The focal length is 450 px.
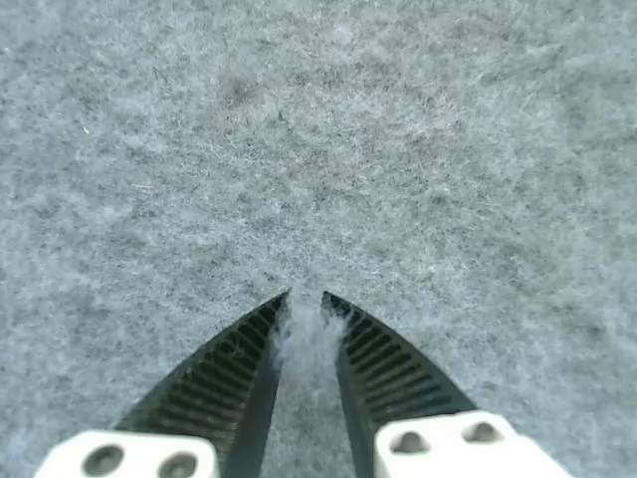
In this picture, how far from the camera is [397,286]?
140 millimetres

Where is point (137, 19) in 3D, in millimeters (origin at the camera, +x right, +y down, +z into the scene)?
(-61, -73, 152)

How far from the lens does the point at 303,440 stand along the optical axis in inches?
5.18

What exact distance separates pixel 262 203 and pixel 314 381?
0.186 feet

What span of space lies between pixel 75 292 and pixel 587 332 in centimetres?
15.8

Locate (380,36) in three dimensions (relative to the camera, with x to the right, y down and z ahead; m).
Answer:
(0.021, -0.066, 0.149)

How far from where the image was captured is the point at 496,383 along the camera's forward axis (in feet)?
0.444

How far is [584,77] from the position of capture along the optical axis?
0.145 m

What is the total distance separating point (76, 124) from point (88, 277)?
0.050m

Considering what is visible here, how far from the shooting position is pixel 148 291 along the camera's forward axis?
142mm

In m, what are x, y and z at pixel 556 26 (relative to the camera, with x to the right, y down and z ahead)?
(0.078, -0.069, 0.148)

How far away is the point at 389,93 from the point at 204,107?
0.061 meters

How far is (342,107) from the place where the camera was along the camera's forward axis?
147 mm

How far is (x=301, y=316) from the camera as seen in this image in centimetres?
13.5

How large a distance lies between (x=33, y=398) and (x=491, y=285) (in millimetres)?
145

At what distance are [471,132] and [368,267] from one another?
54 mm

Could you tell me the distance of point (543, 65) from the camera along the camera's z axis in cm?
14.6

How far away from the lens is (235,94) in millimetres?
148
